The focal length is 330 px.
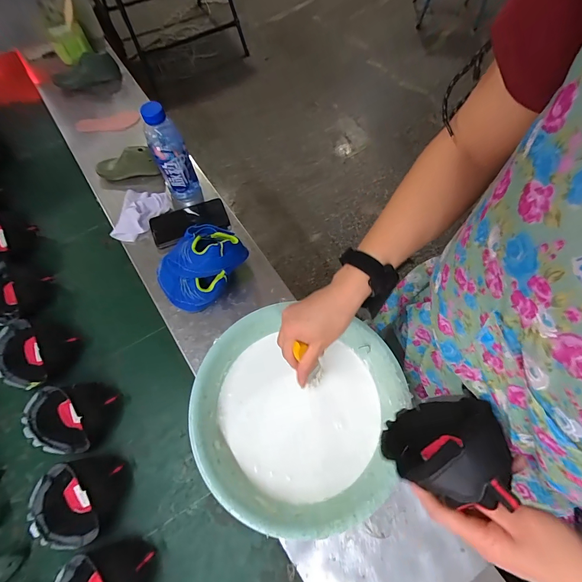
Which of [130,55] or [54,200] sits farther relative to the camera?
[130,55]

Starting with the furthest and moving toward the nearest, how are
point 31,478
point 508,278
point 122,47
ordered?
point 122,47 → point 31,478 → point 508,278

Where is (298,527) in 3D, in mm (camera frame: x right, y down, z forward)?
(9, 296, 412)

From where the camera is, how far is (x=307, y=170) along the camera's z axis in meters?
1.732

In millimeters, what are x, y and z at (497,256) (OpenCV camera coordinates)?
(130, -22, 208)

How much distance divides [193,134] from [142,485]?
1549 mm

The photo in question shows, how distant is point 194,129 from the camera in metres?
1.619

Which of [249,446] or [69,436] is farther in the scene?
[69,436]

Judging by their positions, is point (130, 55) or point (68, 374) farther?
point (130, 55)

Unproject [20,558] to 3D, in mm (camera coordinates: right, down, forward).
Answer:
(-401, 396, 488)

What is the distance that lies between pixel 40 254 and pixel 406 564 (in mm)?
891

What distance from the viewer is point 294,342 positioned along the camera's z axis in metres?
0.397

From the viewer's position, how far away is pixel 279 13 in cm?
216.5

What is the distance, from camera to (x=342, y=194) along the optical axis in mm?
1686

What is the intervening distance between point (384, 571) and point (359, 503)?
0.148 metres

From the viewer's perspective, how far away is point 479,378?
1.011 feet

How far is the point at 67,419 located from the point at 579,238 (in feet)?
2.307

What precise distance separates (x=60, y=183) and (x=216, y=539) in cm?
79.3

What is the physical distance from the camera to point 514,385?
24.3 cm

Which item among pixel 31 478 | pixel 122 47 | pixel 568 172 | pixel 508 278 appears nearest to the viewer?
pixel 568 172

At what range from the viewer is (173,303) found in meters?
0.640

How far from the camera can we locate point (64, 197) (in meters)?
0.745

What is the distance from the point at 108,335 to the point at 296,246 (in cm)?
100.5
